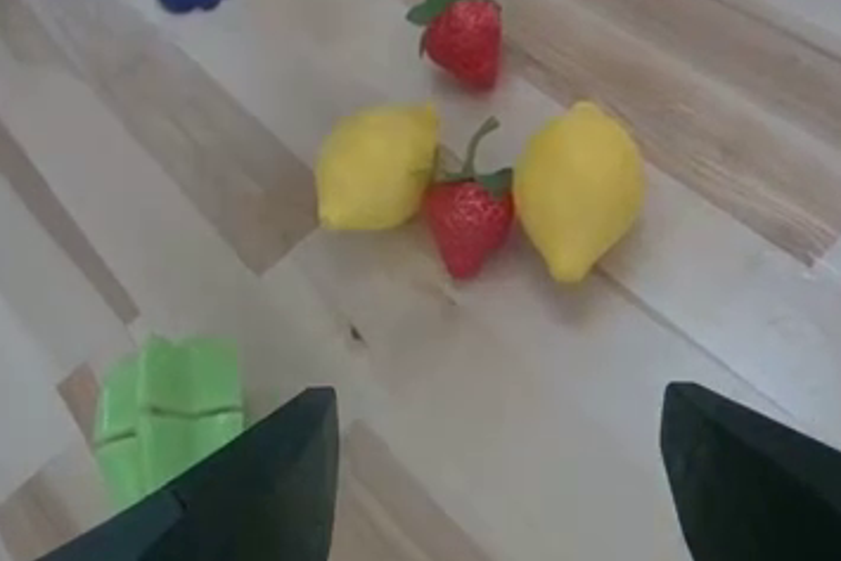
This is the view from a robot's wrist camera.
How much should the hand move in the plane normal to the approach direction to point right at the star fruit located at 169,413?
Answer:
left 9.2 centimeters / down 6.7 centimeters
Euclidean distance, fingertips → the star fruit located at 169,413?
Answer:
about 16.1 centimeters
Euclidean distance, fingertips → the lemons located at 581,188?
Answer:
about 14.7 centimeters
